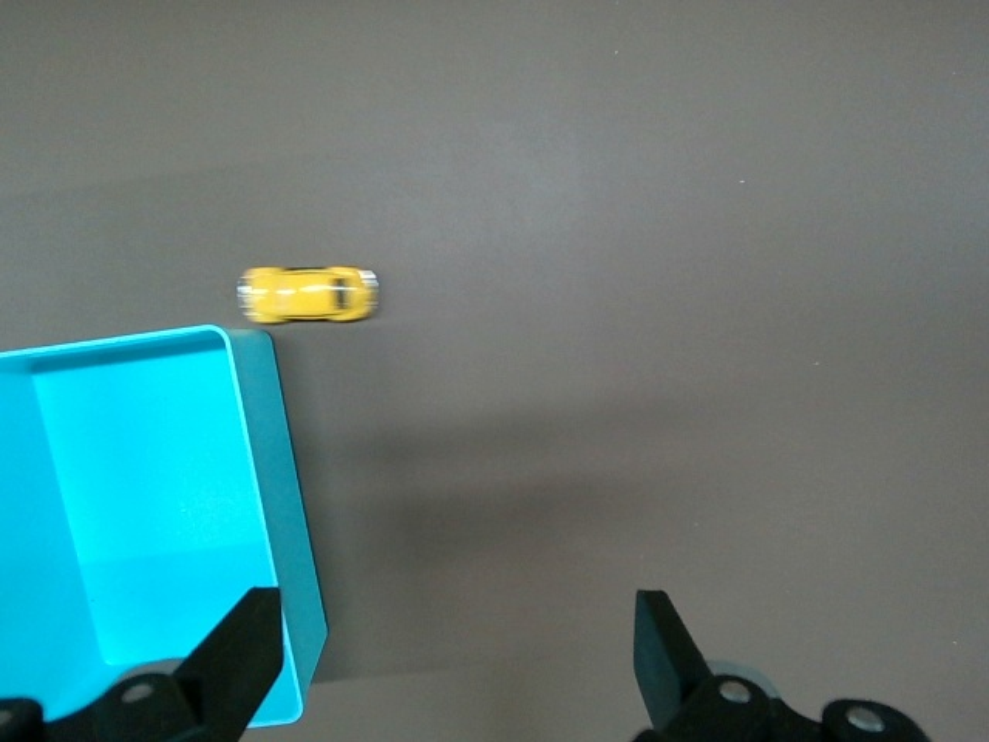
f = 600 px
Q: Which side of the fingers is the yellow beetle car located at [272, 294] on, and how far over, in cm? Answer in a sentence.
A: The side-to-side move that centers the gripper on the yellow beetle car located at [272, 294] is 18.4 centimetres to the left.
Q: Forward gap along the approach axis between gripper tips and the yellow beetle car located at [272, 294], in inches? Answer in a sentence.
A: Looking down the gripper's axis, the fingertips are behind the yellow beetle car located at [272, 294] by 14.1 inches.
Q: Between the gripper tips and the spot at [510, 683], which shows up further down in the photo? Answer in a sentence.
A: In the photo, the spot at [510, 683] appears further down.
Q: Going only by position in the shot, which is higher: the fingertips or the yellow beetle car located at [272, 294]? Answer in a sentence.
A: In the shot, the yellow beetle car located at [272, 294] appears higher than the fingertips.
